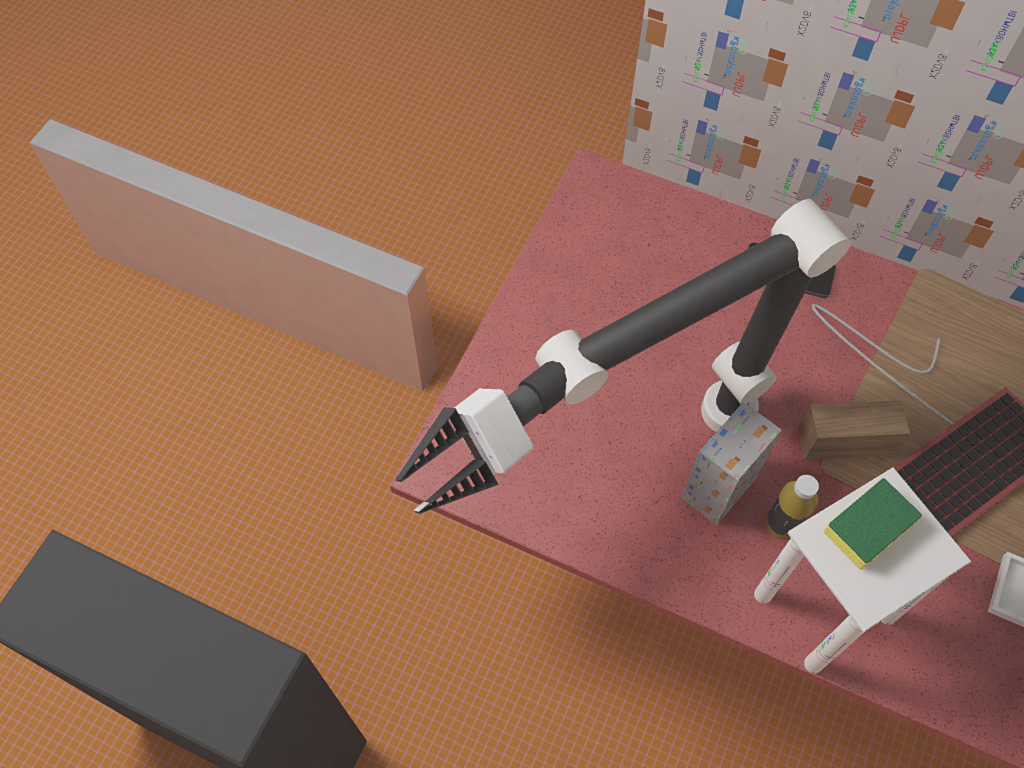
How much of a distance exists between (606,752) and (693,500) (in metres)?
0.736

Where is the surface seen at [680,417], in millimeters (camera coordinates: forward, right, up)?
(1666, 264, -52)

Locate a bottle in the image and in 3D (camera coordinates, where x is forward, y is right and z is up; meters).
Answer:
[792,506], at (1.476, 0.389, -0.170)

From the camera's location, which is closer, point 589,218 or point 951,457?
point 951,457

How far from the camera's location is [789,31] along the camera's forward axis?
6.290 feet

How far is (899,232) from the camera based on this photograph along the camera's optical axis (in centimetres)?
221.5

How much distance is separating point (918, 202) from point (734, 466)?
976 millimetres

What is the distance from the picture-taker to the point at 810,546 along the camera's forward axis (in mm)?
1299

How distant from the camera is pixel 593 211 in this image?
1.851 m

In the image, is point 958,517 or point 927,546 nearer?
point 927,546

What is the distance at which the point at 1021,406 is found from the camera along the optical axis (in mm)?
1654

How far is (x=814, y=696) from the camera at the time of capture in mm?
2117

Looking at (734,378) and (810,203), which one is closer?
(810,203)

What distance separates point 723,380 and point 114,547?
1396 millimetres

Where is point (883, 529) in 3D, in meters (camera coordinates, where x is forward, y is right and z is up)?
(1.277, 0.445, -0.174)

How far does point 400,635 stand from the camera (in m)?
2.173

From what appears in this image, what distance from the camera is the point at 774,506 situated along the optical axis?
1.531m

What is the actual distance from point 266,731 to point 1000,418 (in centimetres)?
117.8
